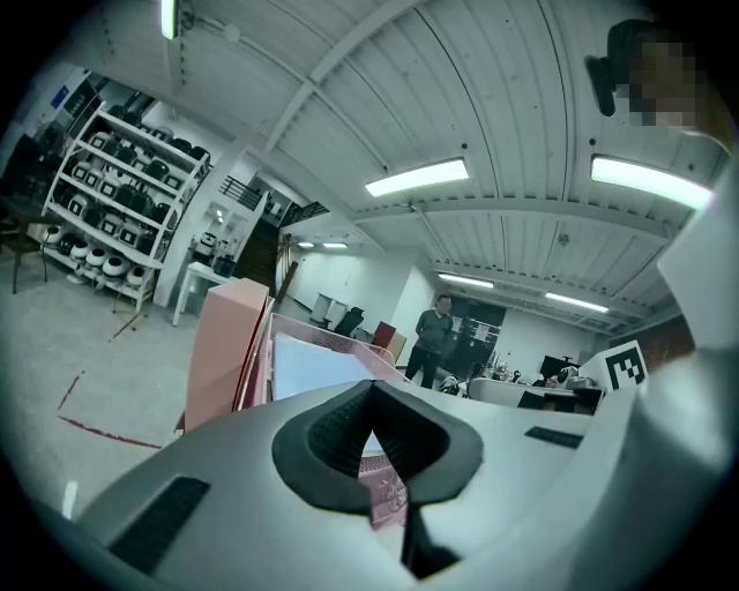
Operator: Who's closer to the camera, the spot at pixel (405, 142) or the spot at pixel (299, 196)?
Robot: The spot at pixel (405, 142).
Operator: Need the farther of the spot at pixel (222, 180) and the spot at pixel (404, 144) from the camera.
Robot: The spot at pixel (222, 180).
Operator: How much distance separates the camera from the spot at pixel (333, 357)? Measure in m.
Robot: 0.36 meters.
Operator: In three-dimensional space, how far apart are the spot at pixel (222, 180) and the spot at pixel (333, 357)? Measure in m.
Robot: 3.08 meters.
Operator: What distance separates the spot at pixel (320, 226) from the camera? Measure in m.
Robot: 4.29 meters.
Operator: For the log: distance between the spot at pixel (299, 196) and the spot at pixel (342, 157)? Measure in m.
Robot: 4.66 meters.
